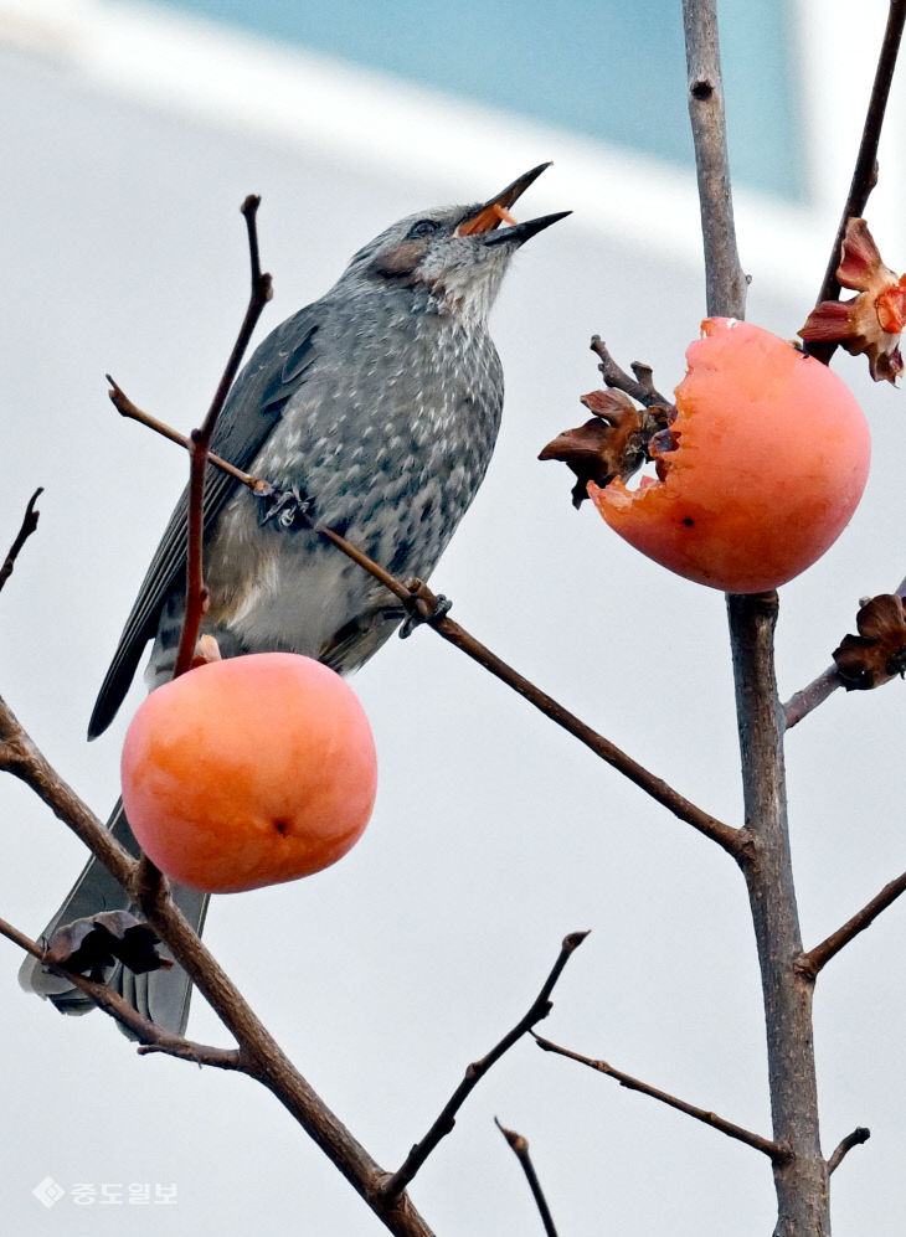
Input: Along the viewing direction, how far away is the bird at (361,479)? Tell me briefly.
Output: The bird at (361,479) sits 67.9 centimeters from the camera.
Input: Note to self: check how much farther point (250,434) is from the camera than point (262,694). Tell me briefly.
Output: From the viewpoint, point (250,434) is farther than point (262,694) by approximately 33.2 centimeters.
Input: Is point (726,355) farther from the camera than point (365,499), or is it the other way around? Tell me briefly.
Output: Measured from the camera, the farther of point (726,355) and point (365,499) is point (365,499).
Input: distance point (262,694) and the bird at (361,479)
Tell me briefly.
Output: The distance of point (262,694) from the bird at (361,479) is about 30.7 centimeters.
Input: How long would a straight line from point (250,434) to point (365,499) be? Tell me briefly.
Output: distance from point (250,434) to point (365,499) is roughly 5.0 centimeters
